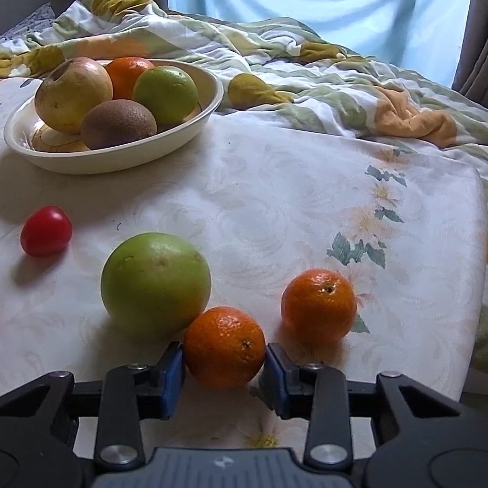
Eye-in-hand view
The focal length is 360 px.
To correct an aim that landed on the apple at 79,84 when the large green fruit at 154,281 was the target, which way in the image should it move, right or left? right
After turning this image 90 degrees to the right, is the apple in the bottom or top half? top
Reading the picture as a north-up map, is the large green fruit at 154,281 further south than the apple? yes
